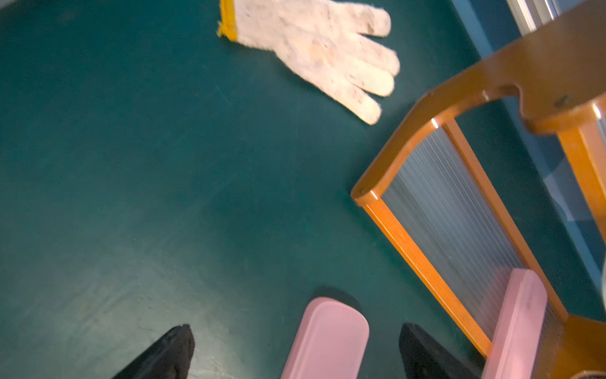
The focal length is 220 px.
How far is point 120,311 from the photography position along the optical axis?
0.149 metres

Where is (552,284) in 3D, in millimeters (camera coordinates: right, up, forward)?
(473, -168, 411)

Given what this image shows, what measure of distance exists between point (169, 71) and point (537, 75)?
263 mm

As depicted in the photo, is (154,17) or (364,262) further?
(364,262)

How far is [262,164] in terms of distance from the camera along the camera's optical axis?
0.676 feet

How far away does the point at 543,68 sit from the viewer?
0.149m

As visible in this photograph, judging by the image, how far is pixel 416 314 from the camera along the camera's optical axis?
269mm

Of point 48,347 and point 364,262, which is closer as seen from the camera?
point 48,347

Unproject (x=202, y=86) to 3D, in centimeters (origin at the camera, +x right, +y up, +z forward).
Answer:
(-8.8, 8.2, 19.2)

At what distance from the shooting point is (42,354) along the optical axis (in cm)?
13.0

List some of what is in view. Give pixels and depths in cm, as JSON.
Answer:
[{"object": "knit glove", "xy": [325, 52], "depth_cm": 24.0}]

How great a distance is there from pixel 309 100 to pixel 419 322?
0.939 ft

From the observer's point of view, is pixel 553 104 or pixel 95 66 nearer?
pixel 553 104

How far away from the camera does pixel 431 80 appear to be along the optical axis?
1.036 ft

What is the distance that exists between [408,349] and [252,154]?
174mm

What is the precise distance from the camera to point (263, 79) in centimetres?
21.6

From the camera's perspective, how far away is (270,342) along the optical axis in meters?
0.190

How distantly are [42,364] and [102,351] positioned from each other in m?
0.032
